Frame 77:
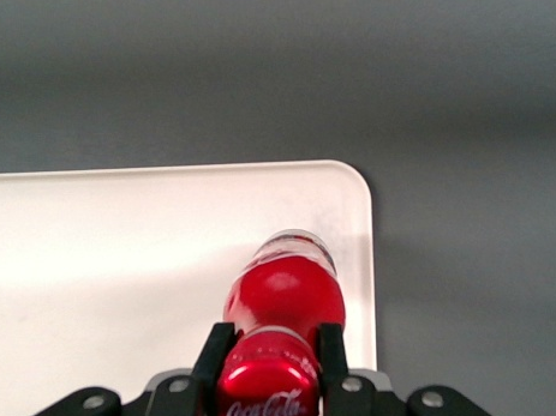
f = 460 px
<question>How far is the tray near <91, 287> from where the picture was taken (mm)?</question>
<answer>406 mm</answer>
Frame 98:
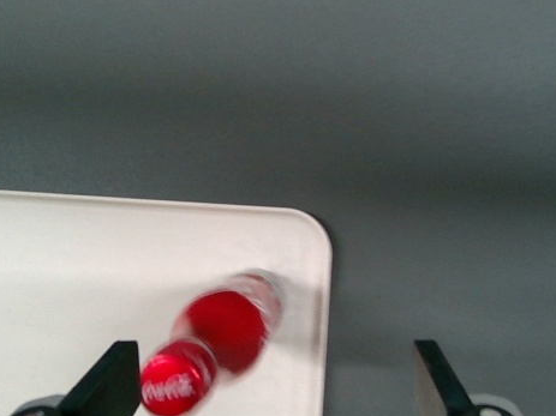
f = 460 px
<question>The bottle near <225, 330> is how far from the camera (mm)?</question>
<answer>255 mm</answer>
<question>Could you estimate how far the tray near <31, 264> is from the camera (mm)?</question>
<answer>389 mm</answer>
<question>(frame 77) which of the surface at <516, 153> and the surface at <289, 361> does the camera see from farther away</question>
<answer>The surface at <516, 153></answer>
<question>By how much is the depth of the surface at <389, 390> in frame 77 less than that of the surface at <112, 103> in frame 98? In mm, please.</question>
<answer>271 mm</answer>
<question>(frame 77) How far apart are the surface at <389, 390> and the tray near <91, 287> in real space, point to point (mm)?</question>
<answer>346 mm</answer>
